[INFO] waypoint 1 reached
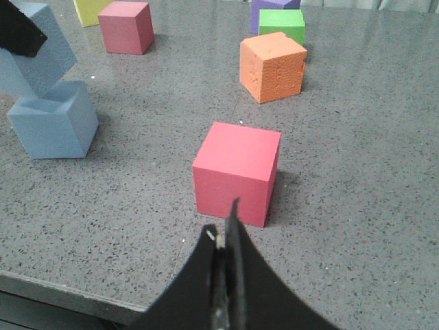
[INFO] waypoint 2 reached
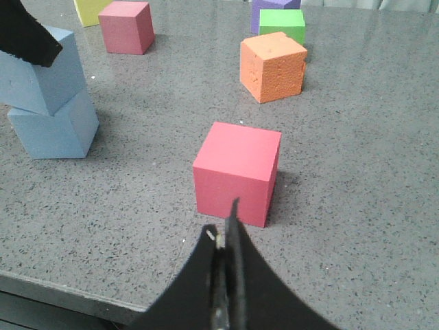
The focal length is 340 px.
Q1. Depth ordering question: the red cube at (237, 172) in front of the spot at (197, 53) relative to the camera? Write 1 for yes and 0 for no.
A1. 1

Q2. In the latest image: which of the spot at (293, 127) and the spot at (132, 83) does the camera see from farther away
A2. the spot at (132, 83)

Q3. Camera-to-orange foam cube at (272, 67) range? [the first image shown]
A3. I'd say 40.0 centimeters.

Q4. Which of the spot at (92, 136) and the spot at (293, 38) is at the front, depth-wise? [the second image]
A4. The nearer one is the spot at (92, 136).

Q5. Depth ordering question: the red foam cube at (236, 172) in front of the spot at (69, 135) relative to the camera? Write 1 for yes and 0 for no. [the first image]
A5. 1

